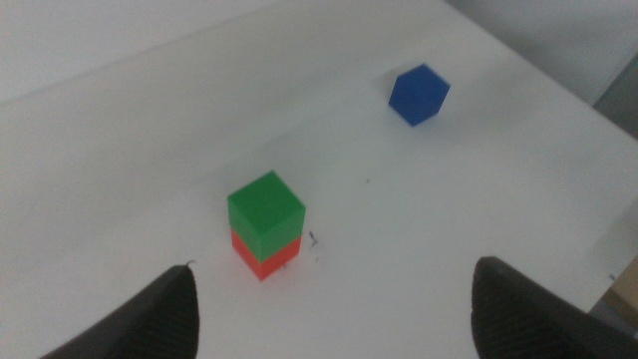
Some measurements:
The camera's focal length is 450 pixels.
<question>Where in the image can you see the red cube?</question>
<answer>(x=265, y=256)</answer>
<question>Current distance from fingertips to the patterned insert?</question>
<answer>I can't see the patterned insert here.</answer>
